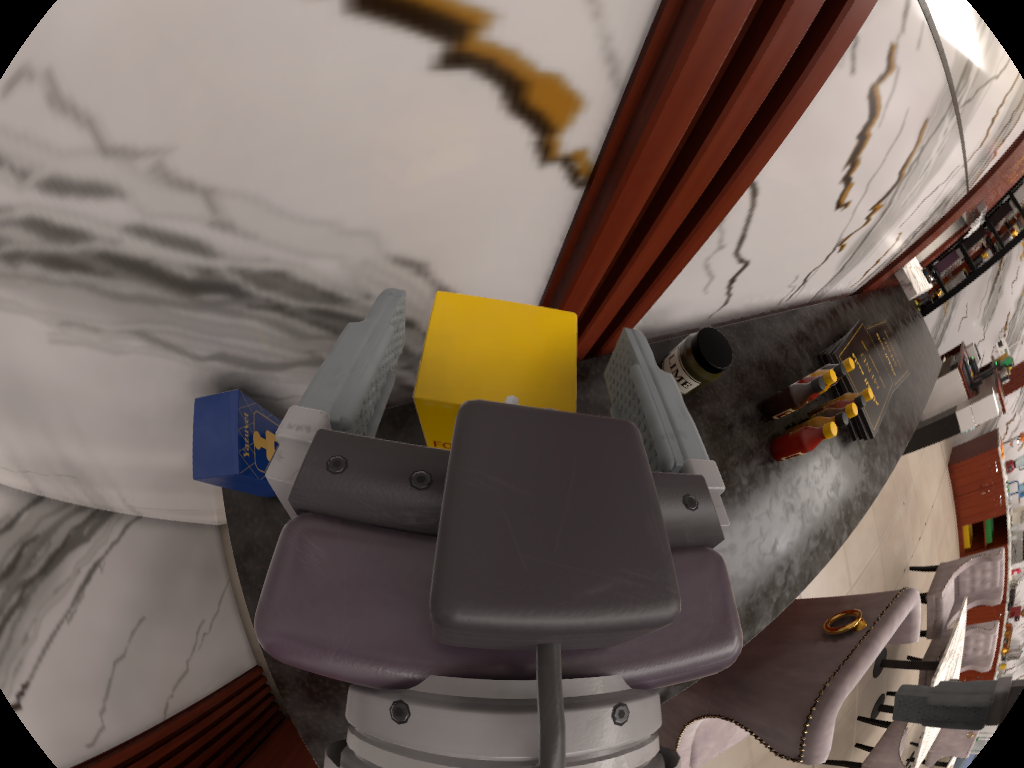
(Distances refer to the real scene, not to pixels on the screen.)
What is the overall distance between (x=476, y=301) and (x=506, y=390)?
0.050m

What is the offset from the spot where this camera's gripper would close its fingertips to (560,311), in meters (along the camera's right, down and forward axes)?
(0.025, -0.016, 0.028)

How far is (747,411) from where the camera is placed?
510mm

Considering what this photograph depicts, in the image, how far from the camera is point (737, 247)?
1.178ft

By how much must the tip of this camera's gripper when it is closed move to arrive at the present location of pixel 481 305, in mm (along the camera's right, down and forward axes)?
(-16, -17, 21)

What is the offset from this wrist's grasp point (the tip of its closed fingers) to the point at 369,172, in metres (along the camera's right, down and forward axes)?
(-0.077, -0.092, 0.003)

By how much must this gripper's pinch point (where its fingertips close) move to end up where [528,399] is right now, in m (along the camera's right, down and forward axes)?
(0.007, 0.029, 0.006)

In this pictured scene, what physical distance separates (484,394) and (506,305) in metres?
0.050

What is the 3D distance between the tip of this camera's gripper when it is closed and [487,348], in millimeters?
18

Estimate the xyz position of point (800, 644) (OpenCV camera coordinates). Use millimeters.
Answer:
(591, 534, 423)

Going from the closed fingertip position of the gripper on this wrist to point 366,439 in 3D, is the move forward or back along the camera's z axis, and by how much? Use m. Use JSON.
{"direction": "back", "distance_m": 0.085}

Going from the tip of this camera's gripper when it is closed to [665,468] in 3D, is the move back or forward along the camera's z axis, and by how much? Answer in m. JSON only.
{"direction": "back", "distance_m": 0.058}

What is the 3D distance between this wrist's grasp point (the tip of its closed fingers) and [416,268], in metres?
0.132

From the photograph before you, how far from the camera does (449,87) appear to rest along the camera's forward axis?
0.421 ft

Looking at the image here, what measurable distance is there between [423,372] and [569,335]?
0.075m

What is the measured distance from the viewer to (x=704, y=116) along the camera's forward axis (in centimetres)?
16.4

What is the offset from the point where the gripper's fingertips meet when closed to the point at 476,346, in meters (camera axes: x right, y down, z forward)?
(-0.017, 0.005, 0.012)

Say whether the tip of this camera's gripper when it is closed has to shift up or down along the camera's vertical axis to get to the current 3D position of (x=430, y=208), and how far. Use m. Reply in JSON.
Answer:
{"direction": "up", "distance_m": 0.086}

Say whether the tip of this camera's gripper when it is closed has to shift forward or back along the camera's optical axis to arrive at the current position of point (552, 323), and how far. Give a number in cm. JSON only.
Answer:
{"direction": "forward", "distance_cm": 2.4}

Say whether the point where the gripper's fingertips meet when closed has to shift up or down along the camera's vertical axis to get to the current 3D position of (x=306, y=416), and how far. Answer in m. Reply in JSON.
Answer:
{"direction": "down", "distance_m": 0.031}
